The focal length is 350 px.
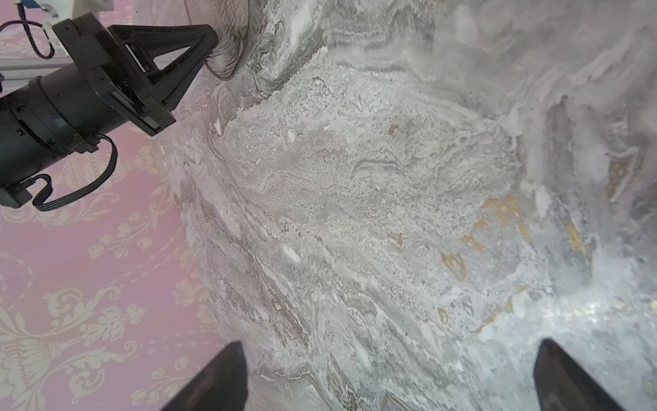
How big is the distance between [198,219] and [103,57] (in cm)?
37.3

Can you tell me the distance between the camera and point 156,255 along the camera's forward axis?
0.80 meters

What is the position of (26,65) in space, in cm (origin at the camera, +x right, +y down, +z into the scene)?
(-56.8, -25.8, 75.2)

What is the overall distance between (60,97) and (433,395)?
34.2 centimetres

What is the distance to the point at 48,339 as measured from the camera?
2.324 ft

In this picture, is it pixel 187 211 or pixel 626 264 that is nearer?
pixel 626 264

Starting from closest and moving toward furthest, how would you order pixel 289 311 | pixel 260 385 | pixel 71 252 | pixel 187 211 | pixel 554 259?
pixel 554 259 < pixel 289 311 < pixel 260 385 < pixel 187 211 < pixel 71 252

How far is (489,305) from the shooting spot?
0.17 meters

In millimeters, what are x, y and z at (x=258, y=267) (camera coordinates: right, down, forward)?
(-78, 66, 441)

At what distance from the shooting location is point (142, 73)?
314 millimetres

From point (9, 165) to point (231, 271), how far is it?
284 mm

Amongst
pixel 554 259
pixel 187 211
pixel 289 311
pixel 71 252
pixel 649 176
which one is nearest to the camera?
pixel 649 176

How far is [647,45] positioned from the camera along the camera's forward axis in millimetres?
85

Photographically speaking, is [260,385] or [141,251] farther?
[141,251]

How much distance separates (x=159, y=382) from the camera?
75.8 cm

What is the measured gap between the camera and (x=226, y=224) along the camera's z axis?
1.667 ft

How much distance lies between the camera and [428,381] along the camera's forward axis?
0.739ft

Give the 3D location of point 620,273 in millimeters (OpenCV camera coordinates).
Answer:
(104, 23, 111)

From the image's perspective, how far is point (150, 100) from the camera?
31.9 centimetres

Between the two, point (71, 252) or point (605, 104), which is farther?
point (71, 252)

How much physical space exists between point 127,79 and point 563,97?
327mm

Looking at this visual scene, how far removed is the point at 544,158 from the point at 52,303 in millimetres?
829

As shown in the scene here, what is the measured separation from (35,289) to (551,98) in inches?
33.32
